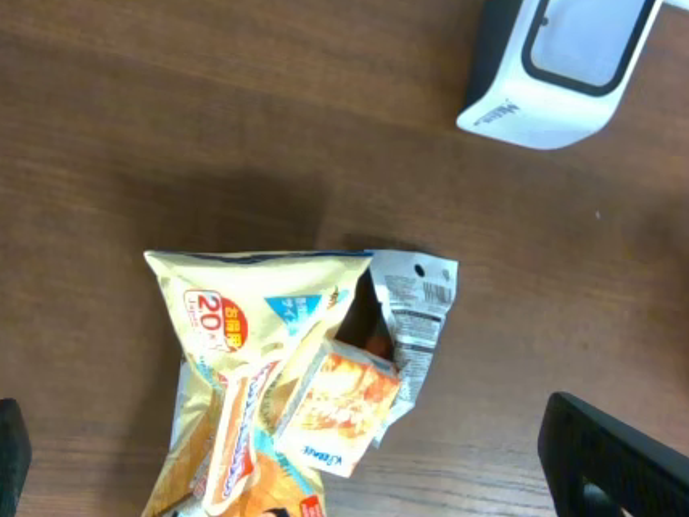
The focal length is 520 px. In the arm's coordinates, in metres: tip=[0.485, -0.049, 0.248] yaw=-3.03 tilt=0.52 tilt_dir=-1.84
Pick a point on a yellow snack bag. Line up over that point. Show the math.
Yellow snack bag: at (259, 303)
Going straight down, the gripper lands at: (213, 313)
Offset right in the image ≈ 0.026 m
Offset up in the image ≈ 0.004 m
Image right, in the arm's axes = (cos(yaw), sin(yaw)) = (cos(-3.03), sin(-3.03)) = (-0.994, -0.111)
Image up, in the arm's axes = (-sin(yaw), cos(yaw)) = (0.111, -0.994)
Move = offset right · image right + offset up · image up = 0.026 · (-0.994, -0.111) + 0.004 · (0.111, -0.994) = (-0.025, -0.007) m
Goal = tip + move = (0.485, -0.049) + (-0.025, -0.007) = (0.460, -0.056) m
Length of the move = √((-0.025)² + (-0.007)²) = 0.026 m
Lined up to begin with (within 0.02 m)? 0.026 ≥ 0.02, so no
